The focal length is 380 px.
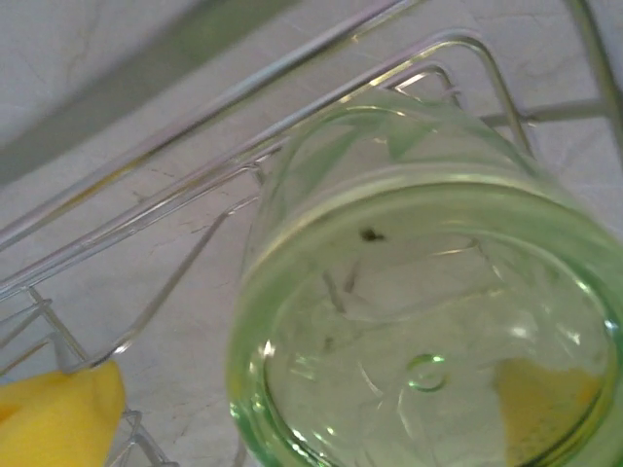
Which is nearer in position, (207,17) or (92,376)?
(92,376)

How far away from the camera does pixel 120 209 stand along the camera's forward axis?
16.5cm

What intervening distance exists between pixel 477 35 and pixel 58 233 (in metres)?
0.19

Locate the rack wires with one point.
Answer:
(195, 175)

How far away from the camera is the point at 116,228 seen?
16.8 cm

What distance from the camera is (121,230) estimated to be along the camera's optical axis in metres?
0.17

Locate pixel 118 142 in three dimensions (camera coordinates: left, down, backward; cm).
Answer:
(7.6, -3.8, -15.4)

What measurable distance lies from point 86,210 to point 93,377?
10.8cm

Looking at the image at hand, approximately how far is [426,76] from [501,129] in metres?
0.03

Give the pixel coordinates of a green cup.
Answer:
(419, 321)

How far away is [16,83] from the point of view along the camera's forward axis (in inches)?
5.96

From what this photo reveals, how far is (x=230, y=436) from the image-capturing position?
20.2cm

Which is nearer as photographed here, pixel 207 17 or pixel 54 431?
pixel 54 431

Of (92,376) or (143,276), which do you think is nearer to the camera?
(92,376)

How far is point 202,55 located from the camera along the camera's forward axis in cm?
13.9

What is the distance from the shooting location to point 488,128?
0.13m

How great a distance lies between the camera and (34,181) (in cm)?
16.5

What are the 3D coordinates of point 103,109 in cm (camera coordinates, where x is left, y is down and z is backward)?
(8.0, -5.0, -15.0)

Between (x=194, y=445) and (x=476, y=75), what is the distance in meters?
0.22
